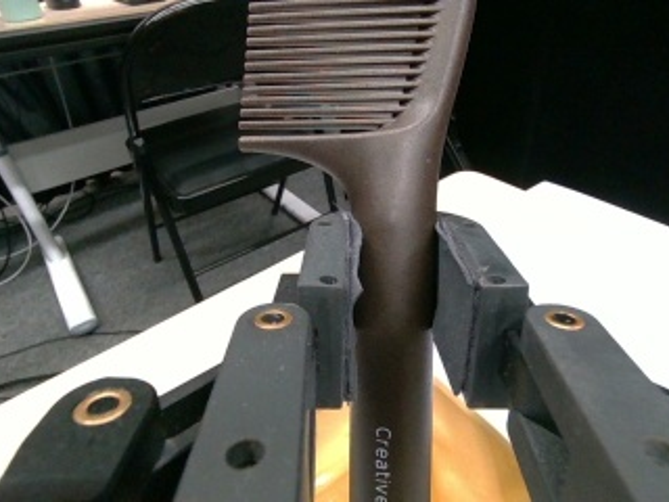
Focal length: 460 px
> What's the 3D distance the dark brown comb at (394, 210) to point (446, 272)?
0.7 inches
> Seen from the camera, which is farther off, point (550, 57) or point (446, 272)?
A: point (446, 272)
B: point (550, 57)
B: point (550, 57)
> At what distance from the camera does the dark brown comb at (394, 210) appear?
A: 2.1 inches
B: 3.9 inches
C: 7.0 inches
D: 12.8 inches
B: 3.9 inches
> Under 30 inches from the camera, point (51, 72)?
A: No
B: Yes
A: No
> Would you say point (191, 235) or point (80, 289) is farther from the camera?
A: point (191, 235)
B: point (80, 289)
A: point (191, 235)
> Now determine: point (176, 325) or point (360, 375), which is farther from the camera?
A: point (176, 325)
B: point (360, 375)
A: point (176, 325)
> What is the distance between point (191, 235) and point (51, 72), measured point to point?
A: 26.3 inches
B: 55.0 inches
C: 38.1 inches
A: 26.3 inches
